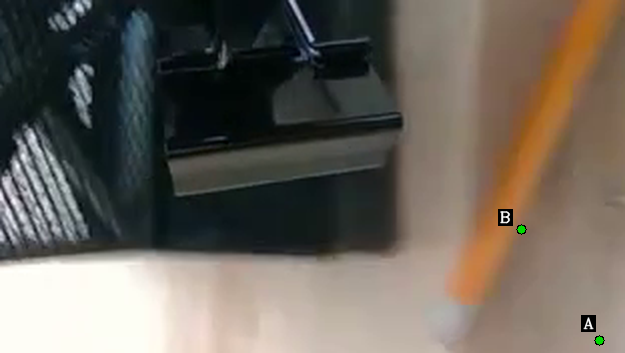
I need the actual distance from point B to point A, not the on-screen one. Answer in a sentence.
Point B and point A are 29 mm apart.
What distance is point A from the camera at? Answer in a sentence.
Relative to the camera, point A sits at a depth of 150 mm.
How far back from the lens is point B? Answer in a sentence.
The camera sees point B at a depth of 158 mm.
